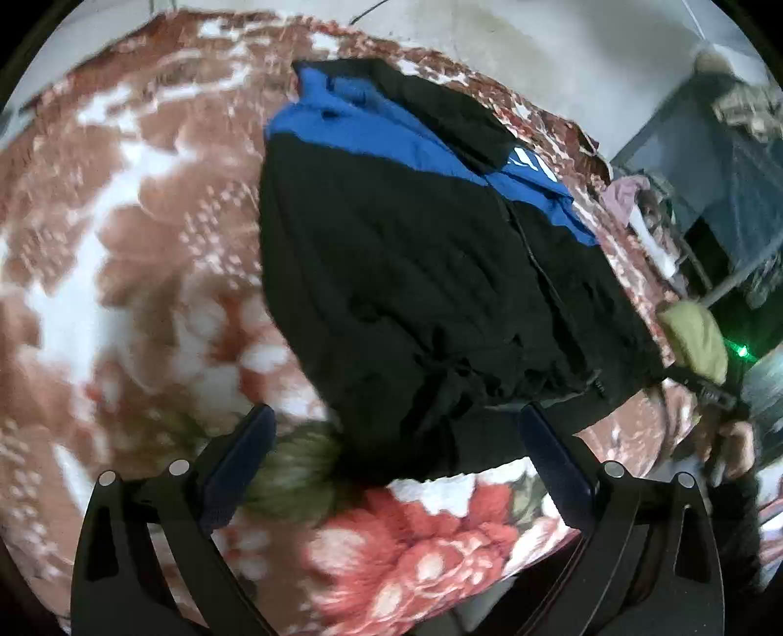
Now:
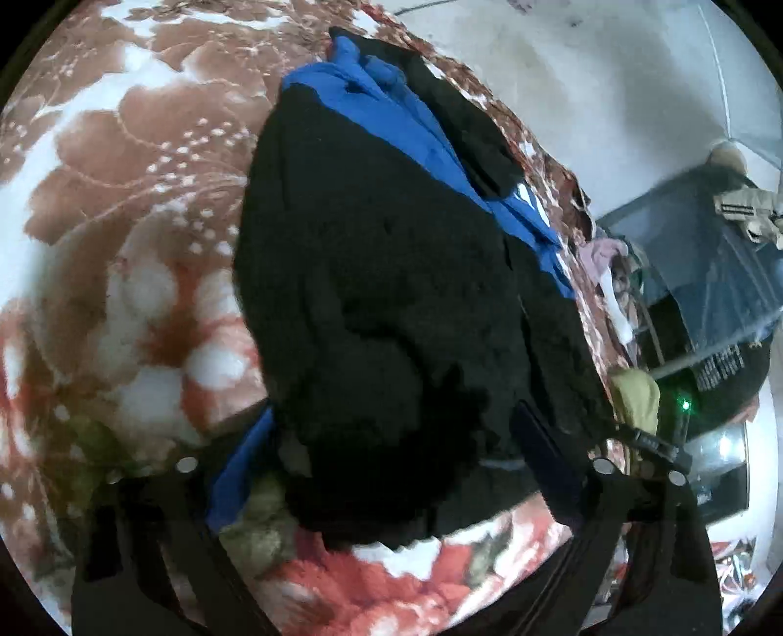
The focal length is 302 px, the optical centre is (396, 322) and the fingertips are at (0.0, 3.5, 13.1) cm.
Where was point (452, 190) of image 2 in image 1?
[443, 176]
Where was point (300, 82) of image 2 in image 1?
[280, 130]
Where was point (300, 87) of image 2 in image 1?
[281, 135]
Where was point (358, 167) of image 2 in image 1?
[343, 187]
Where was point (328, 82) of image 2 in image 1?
[304, 119]
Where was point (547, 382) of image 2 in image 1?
[574, 330]
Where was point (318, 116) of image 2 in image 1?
[302, 153]
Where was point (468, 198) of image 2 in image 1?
[461, 179]
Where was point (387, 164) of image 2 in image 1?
[373, 173]
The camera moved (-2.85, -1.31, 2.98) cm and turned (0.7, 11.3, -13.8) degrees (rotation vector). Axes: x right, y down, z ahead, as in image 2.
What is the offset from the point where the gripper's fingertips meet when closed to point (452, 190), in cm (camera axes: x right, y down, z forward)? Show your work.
Match in image 1: (443, 176)
Lens distortion: too large to triangulate
Estimated depth: about 27.6 cm
Right of the camera: about 5.5 cm
Down from the camera: about -13.1 cm
Offset = (right, down, depth) - fingertips = (5.5, -13.1, 27.6) - (0.0, 3.5, 13.1) = (5.5, -16.6, 14.5) cm
Would the fingertips close on that exact spot? no
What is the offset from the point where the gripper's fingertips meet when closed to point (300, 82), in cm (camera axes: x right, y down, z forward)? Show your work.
Match in image 1: (280, 130)
Lens distortion: too large to triangulate
Estimated depth: about 16.7 cm
Right of the camera: about -7.3 cm
Down from the camera: about -18.3 cm
Offset = (right, down, depth) - fingertips = (-7.3, -18.3, 16.7) - (0.0, 3.5, 13.1) = (-7.3, -21.8, 3.6) cm
Would the fingertips close on that exact spot? no
